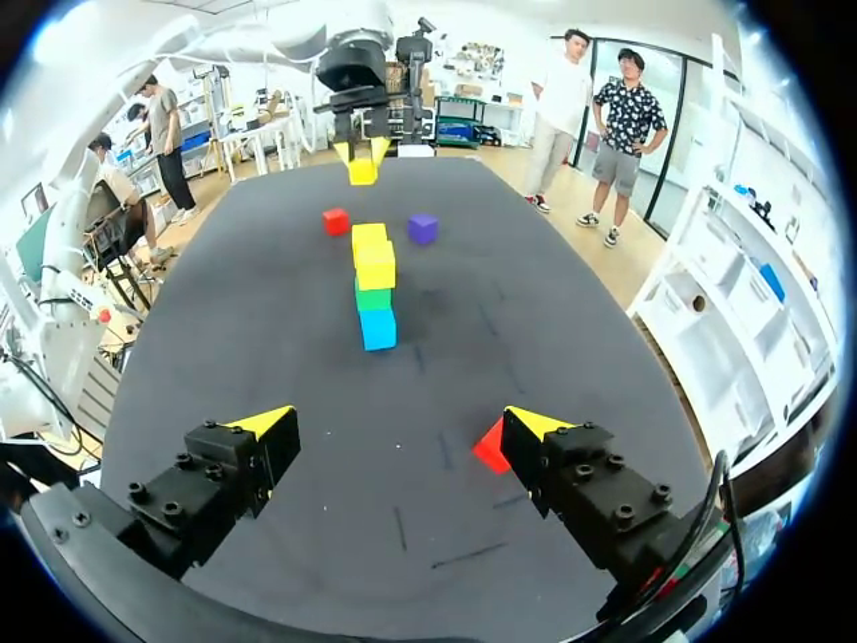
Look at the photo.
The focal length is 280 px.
Any idea how wide the yellow cube at column 376, row 257 is? Measure in cm.
Approximately 2.9 centimeters.

How far are the yellow cube at column 376, row 257 and the small purple cube at column 423, row 227 from each other? Measure in cm.
Approximately 17.8 centimeters.

What's the depth of the small purple cube at column 423, row 227 in this frame? Measure in cm.
Approximately 37.4 centimeters.

How far away from the viewer does the yellow cube at column 376, row 257 sit? Measure in cm.
Approximately 21.8 centimeters.

